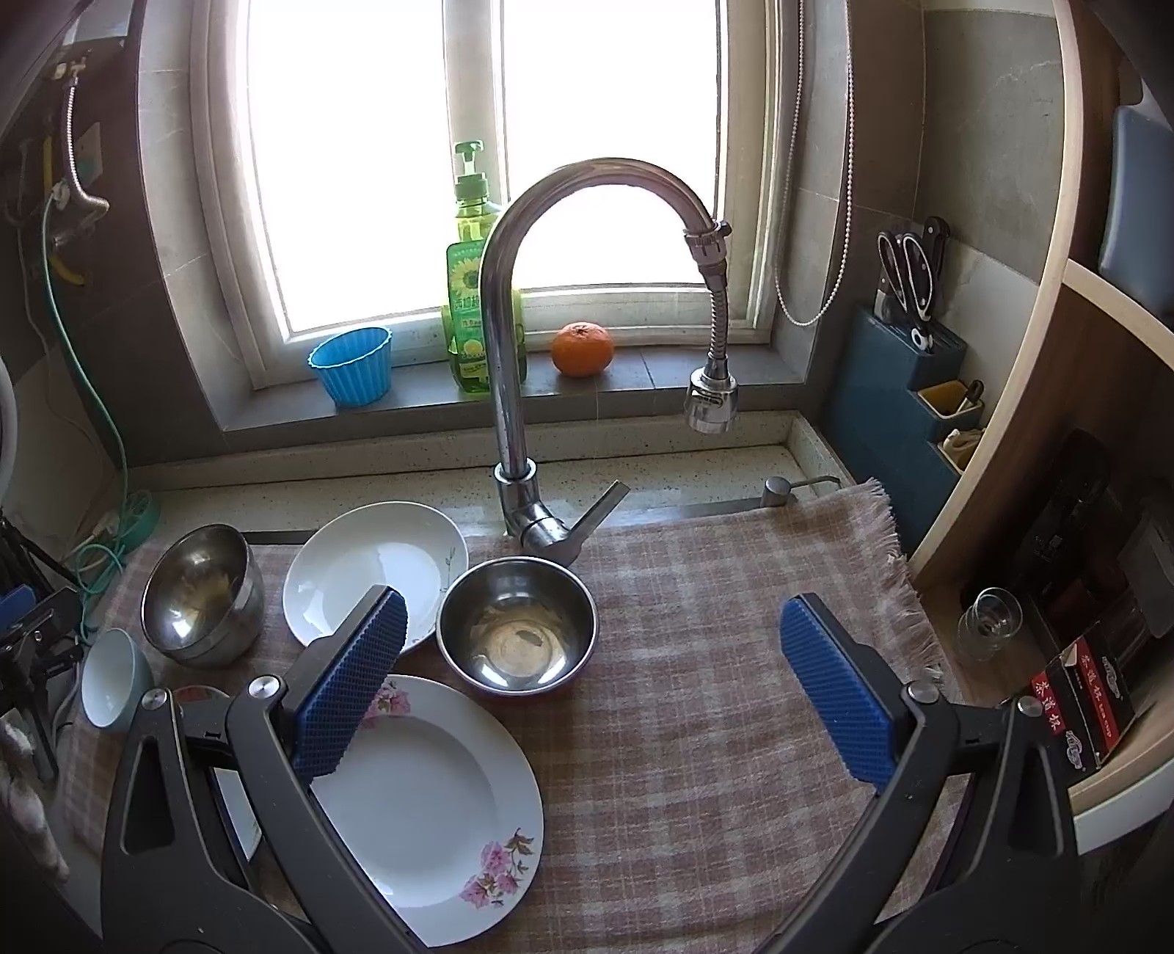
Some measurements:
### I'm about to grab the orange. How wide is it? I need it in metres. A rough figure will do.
0.07

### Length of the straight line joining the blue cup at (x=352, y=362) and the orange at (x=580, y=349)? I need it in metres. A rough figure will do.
0.27

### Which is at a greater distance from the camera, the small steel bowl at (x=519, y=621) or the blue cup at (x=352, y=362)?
blue cup

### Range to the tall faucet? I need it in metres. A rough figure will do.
0.39

